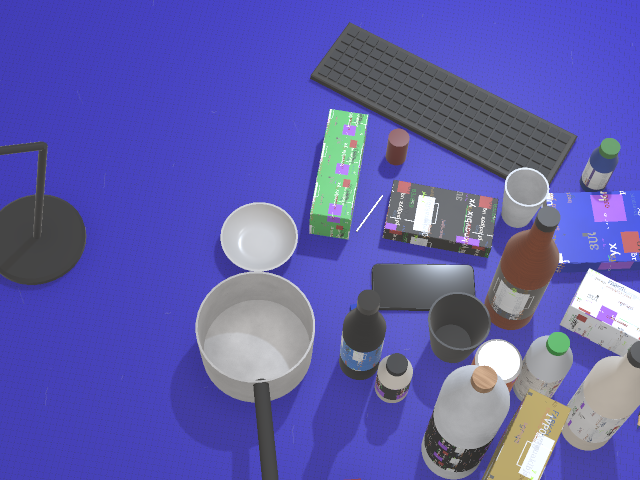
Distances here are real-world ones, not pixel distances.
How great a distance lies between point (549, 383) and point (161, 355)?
567 millimetres

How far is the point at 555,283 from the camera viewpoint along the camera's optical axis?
5.802 ft

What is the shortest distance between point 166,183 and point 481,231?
1.657ft

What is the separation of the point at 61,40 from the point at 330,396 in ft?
2.551

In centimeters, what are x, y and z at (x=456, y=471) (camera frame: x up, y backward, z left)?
(-32.2, -158.9, -19.0)

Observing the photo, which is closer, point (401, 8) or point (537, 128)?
point (537, 128)

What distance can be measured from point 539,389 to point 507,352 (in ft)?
0.264

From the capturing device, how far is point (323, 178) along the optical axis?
1761mm

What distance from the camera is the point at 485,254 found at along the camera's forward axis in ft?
5.824

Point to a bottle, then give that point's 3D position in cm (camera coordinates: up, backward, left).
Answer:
(465, 421), at (-22.4, -141.4, -18.0)

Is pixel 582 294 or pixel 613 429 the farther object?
pixel 582 294

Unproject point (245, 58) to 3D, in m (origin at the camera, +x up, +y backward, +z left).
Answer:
(0.308, -1.941, 0.126)

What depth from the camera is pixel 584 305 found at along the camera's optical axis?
5.480 feet

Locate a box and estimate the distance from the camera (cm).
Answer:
(441, 218), 177.5 cm

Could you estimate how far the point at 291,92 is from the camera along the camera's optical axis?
1912 mm

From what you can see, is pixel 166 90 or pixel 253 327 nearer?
pixel 253 327

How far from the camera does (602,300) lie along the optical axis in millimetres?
1675

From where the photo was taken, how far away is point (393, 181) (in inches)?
70.95

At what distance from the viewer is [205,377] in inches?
66.42
